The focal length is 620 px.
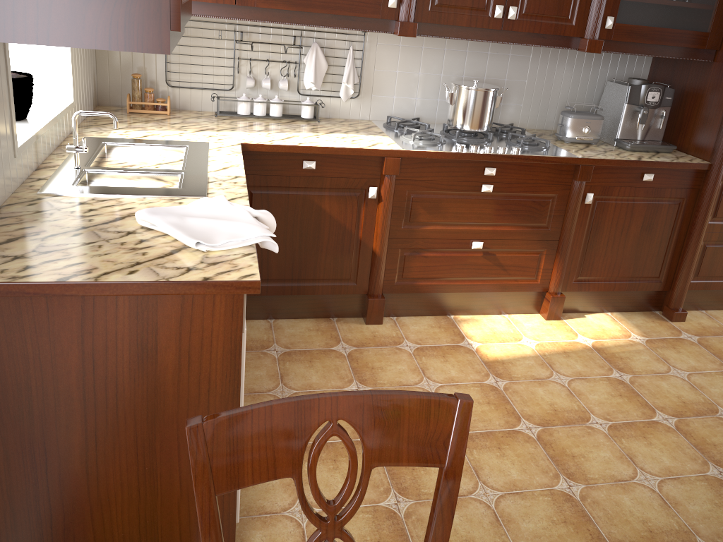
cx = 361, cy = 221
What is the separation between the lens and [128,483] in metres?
1.41

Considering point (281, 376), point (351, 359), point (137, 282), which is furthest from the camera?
point (351, 359)

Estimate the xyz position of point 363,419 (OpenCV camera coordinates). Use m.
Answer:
(0.00, 0.24, 0.75)

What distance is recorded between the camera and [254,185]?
2.53 m

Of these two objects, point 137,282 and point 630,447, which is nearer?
point 137,282

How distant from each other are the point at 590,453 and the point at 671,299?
1.35 meters

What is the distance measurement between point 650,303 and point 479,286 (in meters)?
0.98

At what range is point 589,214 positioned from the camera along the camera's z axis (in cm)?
292

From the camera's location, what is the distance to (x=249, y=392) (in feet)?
7.45

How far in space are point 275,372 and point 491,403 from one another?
831 millimetres

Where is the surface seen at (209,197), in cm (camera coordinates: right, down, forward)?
(-42, -6, 172)

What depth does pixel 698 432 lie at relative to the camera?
2.30m

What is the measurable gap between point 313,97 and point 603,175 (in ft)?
4.62

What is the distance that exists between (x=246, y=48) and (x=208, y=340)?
1888 mm

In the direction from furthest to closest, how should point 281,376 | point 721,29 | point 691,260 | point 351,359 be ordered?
point 691,260 → point 721,29 → point 351,359 → point 281,376

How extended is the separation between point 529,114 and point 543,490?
6.49ft

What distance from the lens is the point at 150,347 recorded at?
51.4 inches

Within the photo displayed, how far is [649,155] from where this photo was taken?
116 inches

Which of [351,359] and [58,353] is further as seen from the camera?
[351,359]

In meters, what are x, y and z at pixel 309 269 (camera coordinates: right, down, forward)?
(-0.23, 0.21, 2.71)

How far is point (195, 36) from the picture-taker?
282 centimetres

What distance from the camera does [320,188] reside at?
102 inches

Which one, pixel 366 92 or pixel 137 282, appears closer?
pixel 137 282
